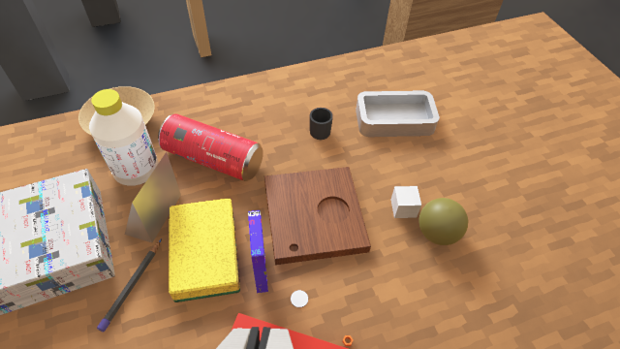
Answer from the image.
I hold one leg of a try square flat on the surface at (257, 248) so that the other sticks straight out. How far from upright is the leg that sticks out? approx. 0°
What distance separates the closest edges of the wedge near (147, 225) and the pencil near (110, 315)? approx. 0.7 cm
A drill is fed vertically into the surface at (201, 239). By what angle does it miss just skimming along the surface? approx. 90°
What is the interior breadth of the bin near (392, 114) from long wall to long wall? approx. 5.1 cm
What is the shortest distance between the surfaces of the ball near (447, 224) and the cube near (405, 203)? approx. 0.4 cm
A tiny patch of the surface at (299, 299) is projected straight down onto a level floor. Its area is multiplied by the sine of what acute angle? approx. 90°
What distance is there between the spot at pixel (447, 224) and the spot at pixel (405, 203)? approx. 6.1 cm
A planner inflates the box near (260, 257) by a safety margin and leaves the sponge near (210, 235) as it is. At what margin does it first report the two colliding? approx. 1.8 cm
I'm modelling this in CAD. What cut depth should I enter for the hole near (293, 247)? approx. 0.5 cm
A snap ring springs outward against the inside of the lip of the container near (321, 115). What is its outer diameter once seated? approx. 2.8 cm
